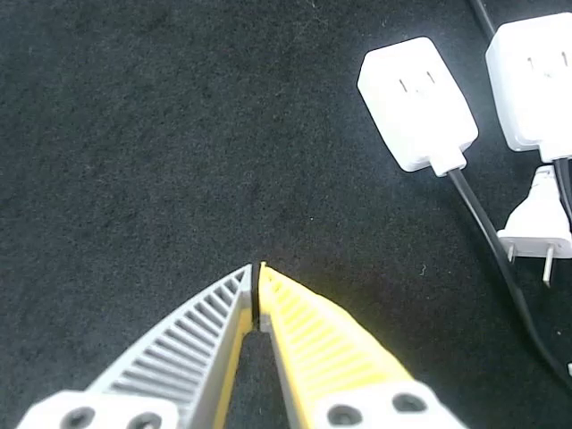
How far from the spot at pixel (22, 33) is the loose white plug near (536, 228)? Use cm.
roughly 23.6 cm
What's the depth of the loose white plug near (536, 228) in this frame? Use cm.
Looks like 15.0 cm.
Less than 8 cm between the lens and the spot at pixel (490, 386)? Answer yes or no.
no
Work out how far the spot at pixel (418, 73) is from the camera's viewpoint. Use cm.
16.0 cm, roughly.
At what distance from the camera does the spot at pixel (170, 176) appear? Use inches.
6.7 in.
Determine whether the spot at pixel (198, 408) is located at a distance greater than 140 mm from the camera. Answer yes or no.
no
